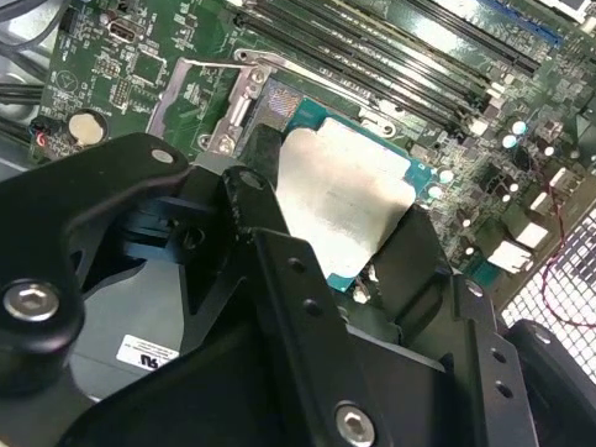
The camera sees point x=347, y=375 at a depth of 0.069 metres.
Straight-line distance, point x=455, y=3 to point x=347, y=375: 0.244 metres.
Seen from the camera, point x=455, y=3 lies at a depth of 0.255 metres.
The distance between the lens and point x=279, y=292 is 0.078 metres.
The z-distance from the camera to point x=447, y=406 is 0.085 metres.
